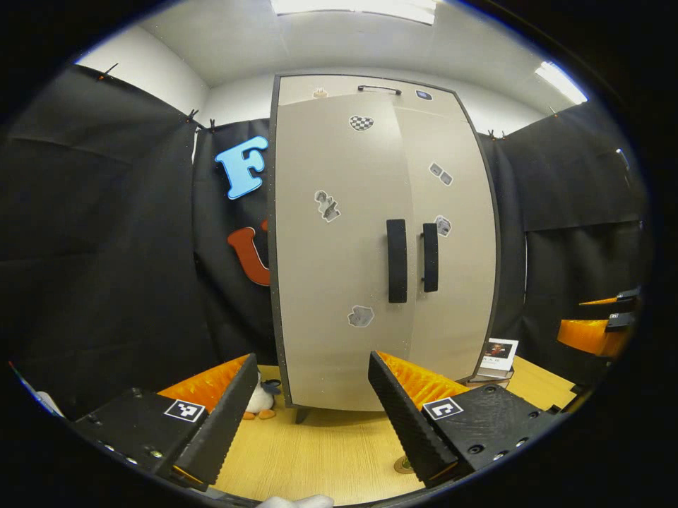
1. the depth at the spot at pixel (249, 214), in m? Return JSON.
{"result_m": 0.984}
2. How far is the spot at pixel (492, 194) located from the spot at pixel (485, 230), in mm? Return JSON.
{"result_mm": 103}
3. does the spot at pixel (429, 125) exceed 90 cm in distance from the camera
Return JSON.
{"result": false}
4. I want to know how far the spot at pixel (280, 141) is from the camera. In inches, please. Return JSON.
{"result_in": 15.9}
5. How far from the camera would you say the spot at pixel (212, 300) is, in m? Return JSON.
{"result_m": 0.983}
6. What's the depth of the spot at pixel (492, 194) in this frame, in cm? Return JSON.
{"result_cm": 42.3}
